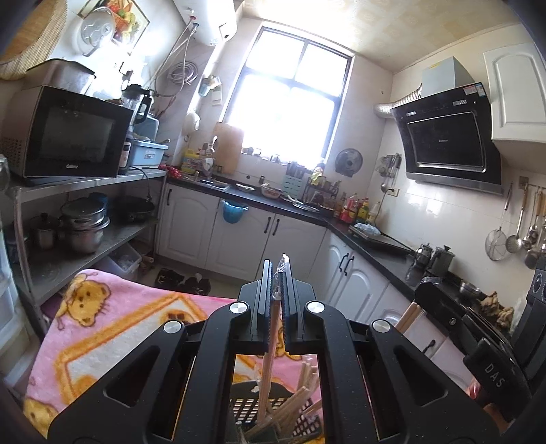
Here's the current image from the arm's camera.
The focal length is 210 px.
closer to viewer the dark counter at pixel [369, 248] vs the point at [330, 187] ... dark counter at pixel [369, 248]
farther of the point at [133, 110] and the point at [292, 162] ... point at [292, 162]
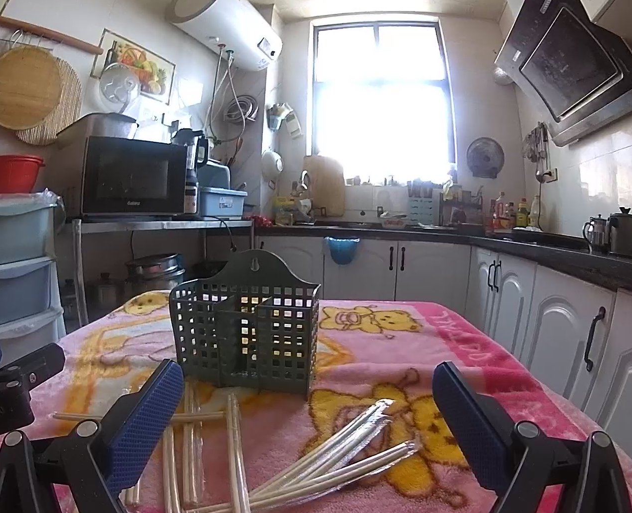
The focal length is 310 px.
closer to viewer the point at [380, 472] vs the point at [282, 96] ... point at [380, 472]
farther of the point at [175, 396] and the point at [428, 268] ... point at [428, 268]
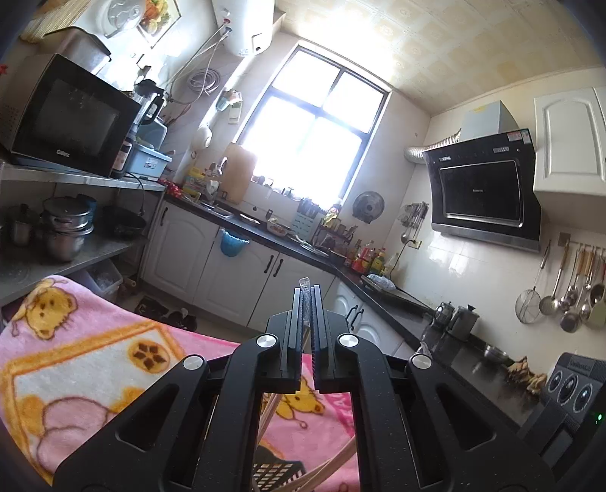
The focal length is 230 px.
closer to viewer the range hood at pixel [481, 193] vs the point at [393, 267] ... range hood at pixel [481, 193]
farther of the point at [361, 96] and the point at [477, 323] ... point at [361, 96]
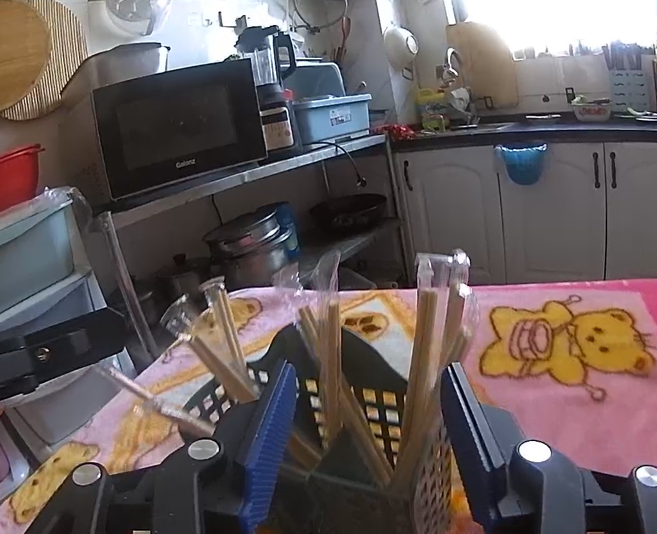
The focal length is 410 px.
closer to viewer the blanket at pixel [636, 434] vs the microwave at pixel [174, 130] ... blanket
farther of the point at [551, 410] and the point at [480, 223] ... point at [480, 223]
